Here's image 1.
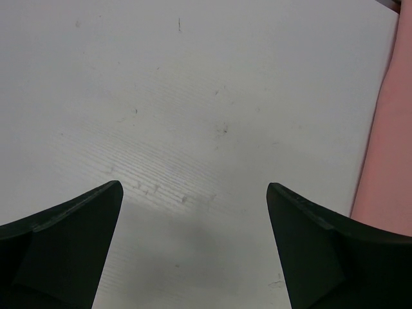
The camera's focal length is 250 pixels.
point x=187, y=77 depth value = 27.4 centimetres.
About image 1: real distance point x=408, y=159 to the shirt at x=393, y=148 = 2.3 centimetres.
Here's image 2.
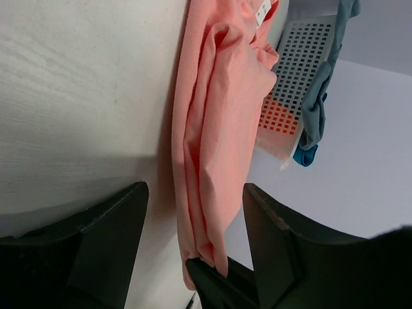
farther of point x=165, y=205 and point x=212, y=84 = Point x=165, y=205.
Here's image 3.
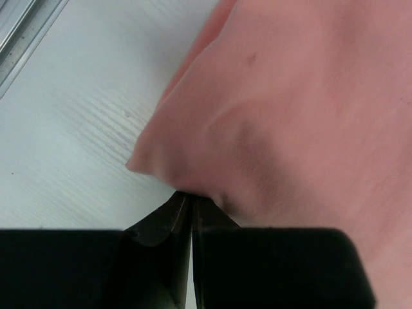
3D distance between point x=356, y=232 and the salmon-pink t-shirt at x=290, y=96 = 8.8 centimetres.
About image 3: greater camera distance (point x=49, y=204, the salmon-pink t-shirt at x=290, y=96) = Point x=49, y=204.
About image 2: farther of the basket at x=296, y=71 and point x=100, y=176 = The basket at x=296, y=71.
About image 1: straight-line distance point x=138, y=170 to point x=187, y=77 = 11.4 centimetres.
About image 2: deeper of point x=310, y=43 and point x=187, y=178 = Point x=310, y=43.
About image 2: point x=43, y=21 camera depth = 6.4 centimetres.
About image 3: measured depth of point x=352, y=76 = 11.8 centimetres.
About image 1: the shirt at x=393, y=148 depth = 30.7 centimetres.
